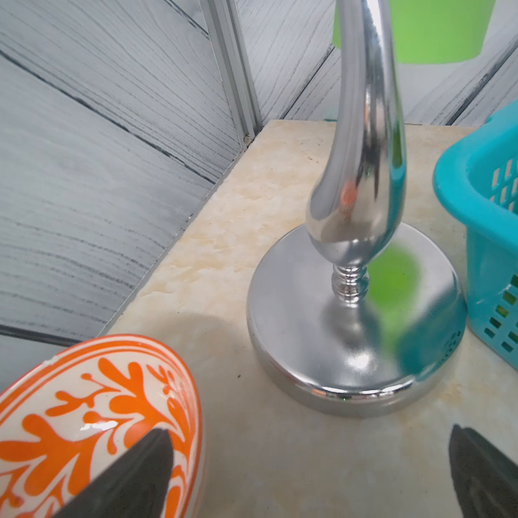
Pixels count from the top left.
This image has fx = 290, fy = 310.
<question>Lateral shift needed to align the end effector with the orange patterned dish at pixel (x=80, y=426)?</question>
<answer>12 centimeters to the left to line up with the orange patterned dish at pixel (x=80, y=426).</answer>
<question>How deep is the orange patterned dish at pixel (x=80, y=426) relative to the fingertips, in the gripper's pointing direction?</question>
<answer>About 4 centimeters.</answer>
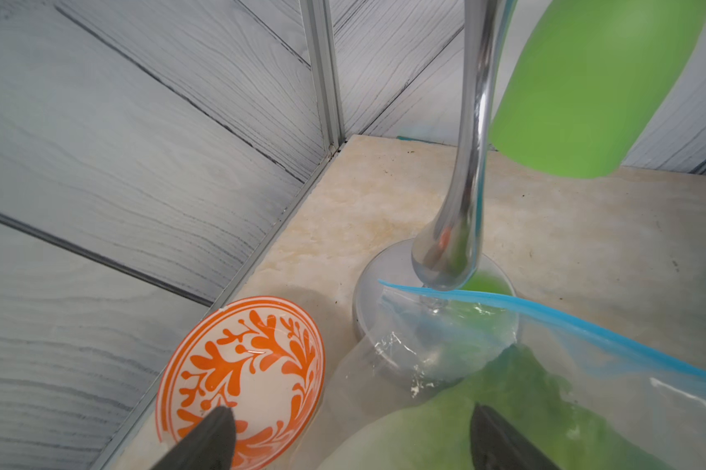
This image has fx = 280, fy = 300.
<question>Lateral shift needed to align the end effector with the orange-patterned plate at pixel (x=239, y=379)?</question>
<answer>8 centimeters to the left to line up with the orange-patterned plate at pixel (x=239, y=379).</answer>
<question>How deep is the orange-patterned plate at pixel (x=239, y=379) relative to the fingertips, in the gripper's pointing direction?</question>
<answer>About 9 centimeters.</answer>
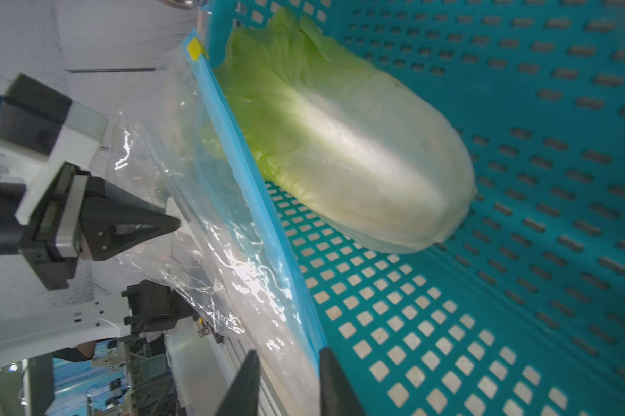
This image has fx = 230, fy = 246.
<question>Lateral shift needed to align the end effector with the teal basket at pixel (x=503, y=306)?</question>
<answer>12 centimeters to the right to line up with the teal basket at pixel (x=503, y=306).</answer>
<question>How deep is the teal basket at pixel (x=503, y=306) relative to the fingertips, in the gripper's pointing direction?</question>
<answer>About 4 centimeters.</answer>
